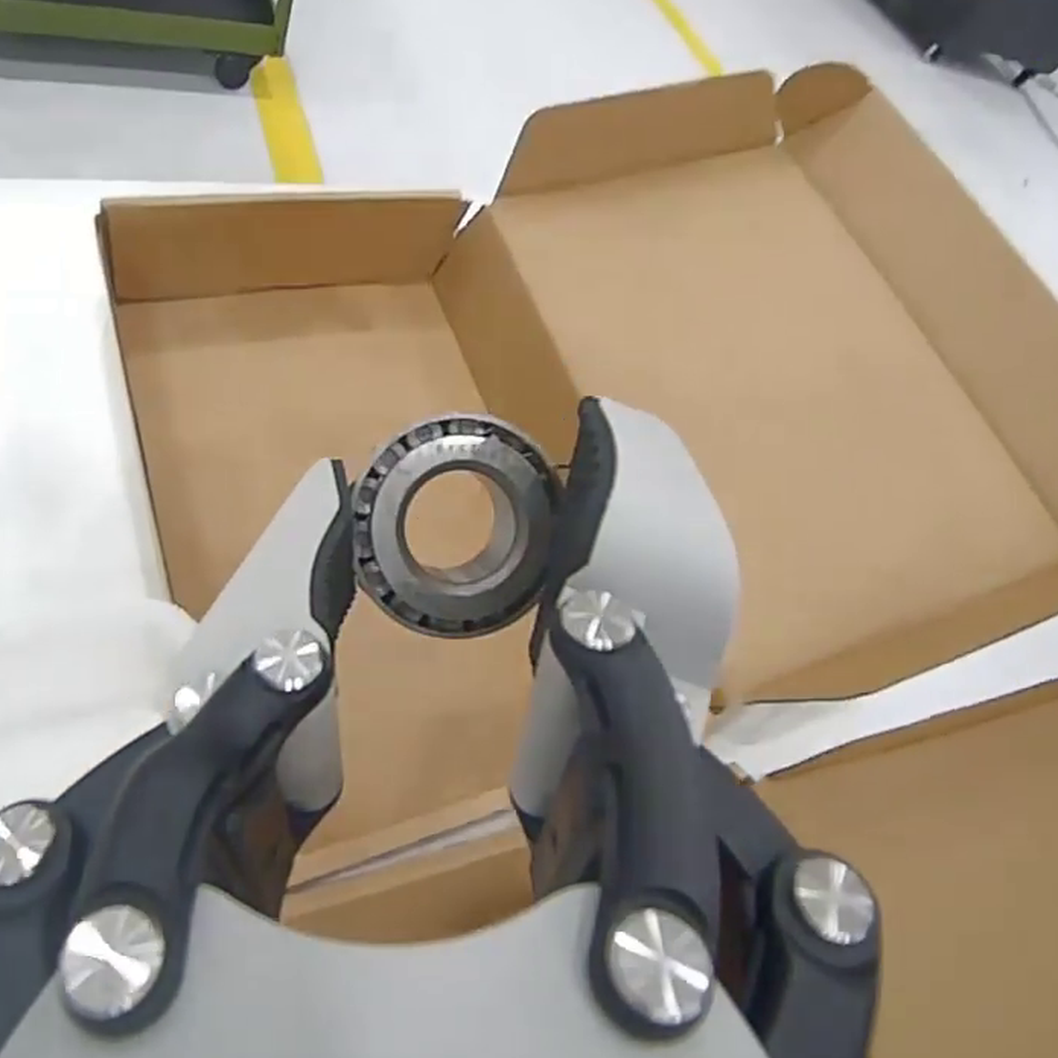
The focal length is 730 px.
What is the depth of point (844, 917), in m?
0.064
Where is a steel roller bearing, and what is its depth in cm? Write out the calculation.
Pixel: (480, 595)
Opposite edges: (456, 416), (456, 637)
Size in the image = 637 - 416 = 221 px
Physical size ≈ 3.7 cm
Distance = focal length · physical size / size in the image = 730 · 3.7 / 221 = 12.2 cm
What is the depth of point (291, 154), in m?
1.355
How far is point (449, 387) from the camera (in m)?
0.434
